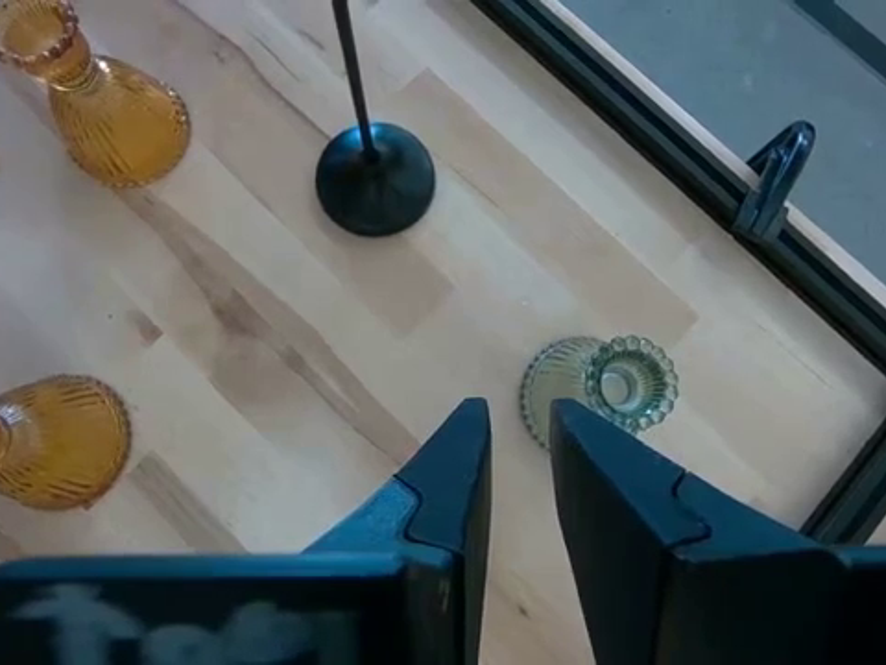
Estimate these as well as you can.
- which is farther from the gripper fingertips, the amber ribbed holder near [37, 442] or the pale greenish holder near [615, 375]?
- The amber ribbed holder.
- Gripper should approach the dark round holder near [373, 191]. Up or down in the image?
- Up.
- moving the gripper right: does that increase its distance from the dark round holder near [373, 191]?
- Yes.
